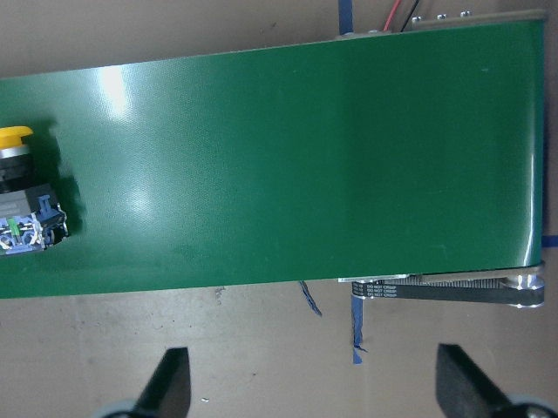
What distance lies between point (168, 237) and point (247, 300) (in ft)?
0.361

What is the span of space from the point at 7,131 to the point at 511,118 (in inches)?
12.30

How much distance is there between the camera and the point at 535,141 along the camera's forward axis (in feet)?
0.811

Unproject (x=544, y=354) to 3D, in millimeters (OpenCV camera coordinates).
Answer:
(224, 124, 342)

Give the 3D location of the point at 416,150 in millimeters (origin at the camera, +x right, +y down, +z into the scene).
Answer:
(84, -37, 253)

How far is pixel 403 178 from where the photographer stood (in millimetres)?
256

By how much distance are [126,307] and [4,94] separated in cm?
19.5

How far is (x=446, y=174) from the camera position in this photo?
9.99 inches

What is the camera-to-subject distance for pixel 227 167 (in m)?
0.263

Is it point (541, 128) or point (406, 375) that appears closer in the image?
point (541, 128)

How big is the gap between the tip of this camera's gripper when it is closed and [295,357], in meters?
0.211

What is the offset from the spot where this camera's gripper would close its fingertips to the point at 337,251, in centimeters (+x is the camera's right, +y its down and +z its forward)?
(2.6, -3.0, 10.6)

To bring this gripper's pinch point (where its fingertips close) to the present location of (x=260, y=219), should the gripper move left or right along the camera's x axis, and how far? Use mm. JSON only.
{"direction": "left", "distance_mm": 25}

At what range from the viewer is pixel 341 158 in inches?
10.12

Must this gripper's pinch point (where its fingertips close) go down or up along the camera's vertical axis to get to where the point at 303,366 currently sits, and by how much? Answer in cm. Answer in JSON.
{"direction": "down", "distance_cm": 8.2}

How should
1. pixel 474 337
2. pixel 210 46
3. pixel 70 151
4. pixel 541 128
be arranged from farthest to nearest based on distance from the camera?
pixel 474 337 > pixel 210 46 > pixel 70 151 > pixel 541 128

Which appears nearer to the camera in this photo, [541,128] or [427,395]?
[541,128]

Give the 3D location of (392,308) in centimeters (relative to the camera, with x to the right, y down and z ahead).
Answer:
(9.5, 8.5, 34.5)

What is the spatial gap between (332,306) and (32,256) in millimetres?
234

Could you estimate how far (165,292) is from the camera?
14.06 inches

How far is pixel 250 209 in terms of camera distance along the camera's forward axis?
0.267 meters

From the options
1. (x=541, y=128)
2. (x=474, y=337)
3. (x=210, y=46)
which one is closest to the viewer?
(x=541, y=128)

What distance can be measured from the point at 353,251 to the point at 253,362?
0.163 meters

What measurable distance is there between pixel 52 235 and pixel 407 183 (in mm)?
232

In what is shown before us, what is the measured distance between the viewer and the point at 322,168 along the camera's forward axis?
0.259 metres

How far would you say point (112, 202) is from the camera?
0.273 m

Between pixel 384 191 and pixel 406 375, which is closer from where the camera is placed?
pixel 384 191
